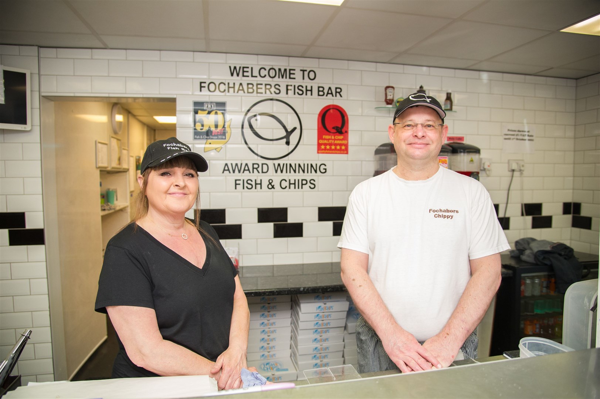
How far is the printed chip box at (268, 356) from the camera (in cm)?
286.1
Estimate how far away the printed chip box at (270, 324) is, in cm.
285.2
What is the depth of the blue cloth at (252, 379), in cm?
100.5
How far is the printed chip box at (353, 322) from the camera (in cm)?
285.4
